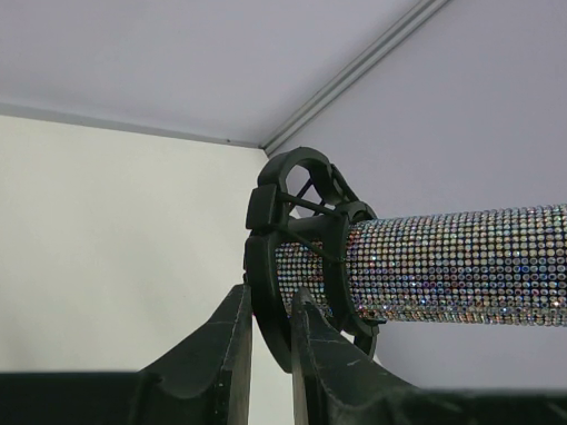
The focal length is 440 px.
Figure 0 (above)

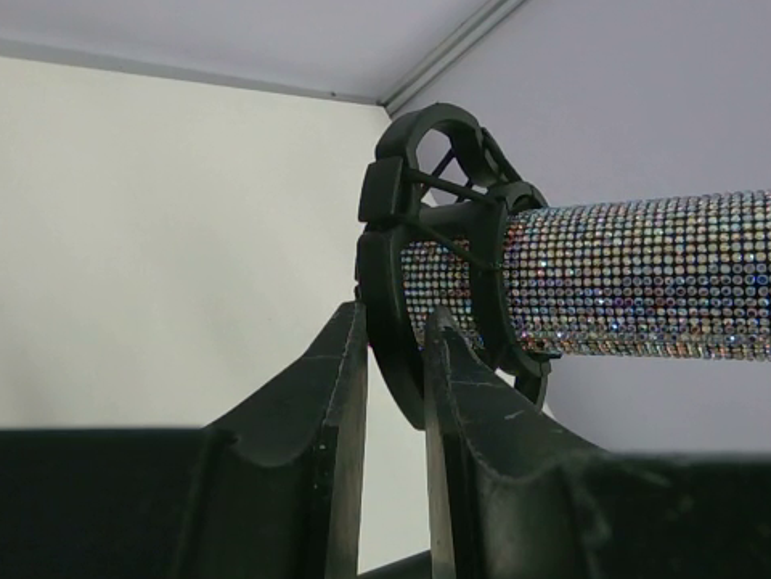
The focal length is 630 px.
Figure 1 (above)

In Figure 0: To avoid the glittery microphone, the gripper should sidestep left.
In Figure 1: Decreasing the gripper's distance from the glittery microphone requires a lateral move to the right.
